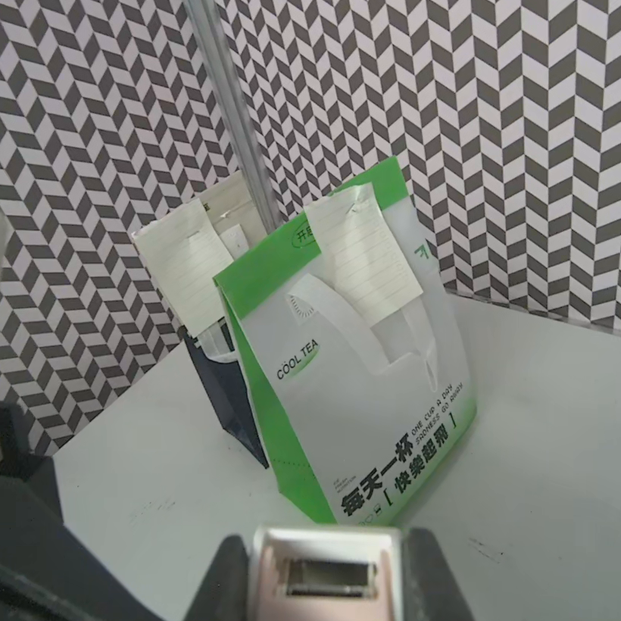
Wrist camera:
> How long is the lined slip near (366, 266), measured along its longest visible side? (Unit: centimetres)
10 cm
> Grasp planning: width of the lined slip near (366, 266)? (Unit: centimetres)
6 cm
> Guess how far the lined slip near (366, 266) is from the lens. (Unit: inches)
16 in
